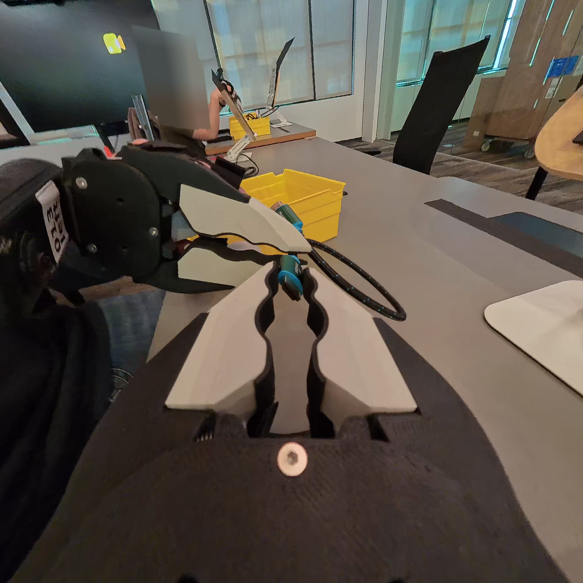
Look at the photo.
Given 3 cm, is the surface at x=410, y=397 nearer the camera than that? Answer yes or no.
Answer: No
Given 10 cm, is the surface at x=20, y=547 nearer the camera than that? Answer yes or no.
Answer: No
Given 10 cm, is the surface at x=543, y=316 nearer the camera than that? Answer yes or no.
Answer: No
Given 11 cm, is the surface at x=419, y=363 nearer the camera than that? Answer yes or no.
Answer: Yes
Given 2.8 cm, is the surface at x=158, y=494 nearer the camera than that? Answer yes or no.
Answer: No
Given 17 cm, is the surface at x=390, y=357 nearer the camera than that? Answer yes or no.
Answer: Yes
